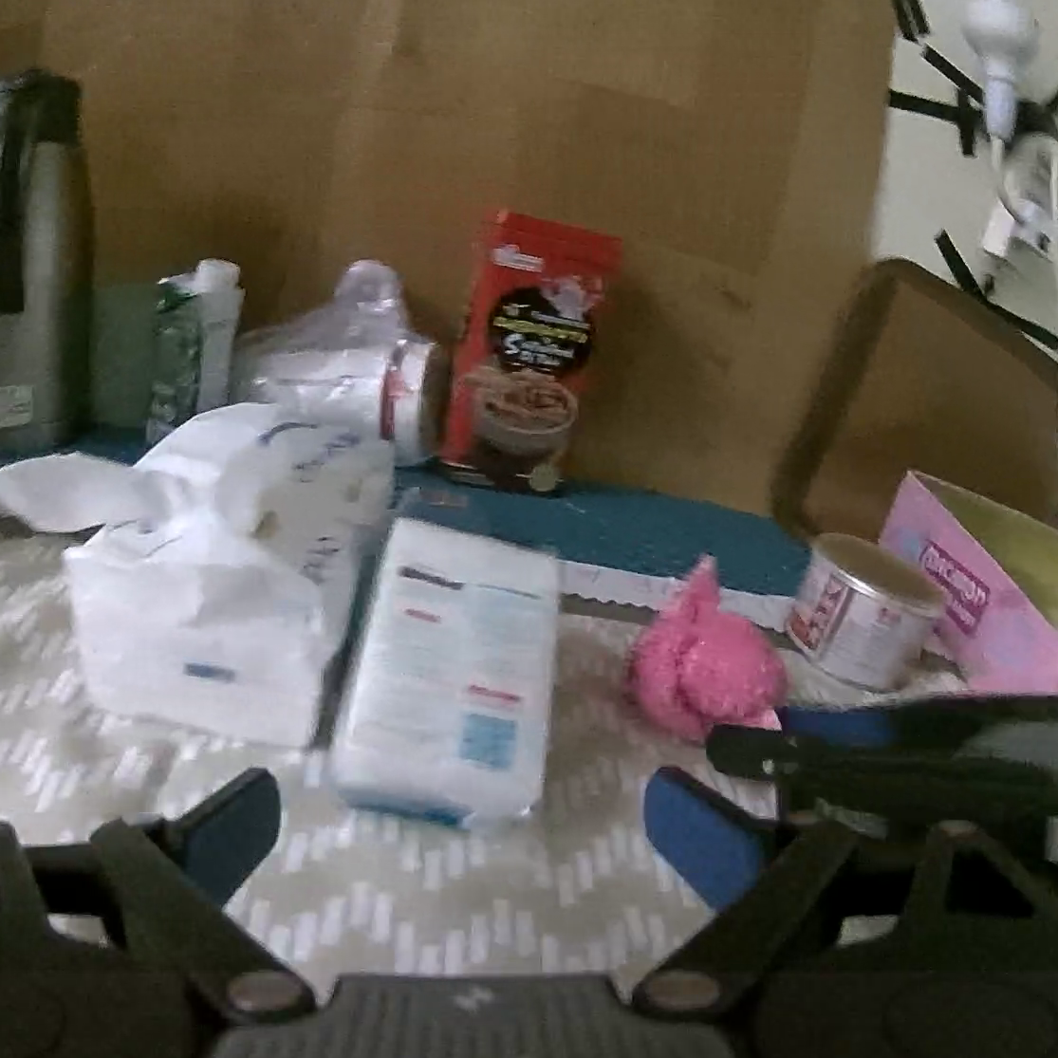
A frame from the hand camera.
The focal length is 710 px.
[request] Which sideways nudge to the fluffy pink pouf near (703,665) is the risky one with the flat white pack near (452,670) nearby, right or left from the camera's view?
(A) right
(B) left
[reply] B
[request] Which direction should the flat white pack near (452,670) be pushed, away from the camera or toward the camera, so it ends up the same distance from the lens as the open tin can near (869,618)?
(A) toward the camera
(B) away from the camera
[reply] B
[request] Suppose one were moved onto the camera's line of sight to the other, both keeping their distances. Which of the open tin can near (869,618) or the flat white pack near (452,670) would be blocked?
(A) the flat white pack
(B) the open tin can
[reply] B
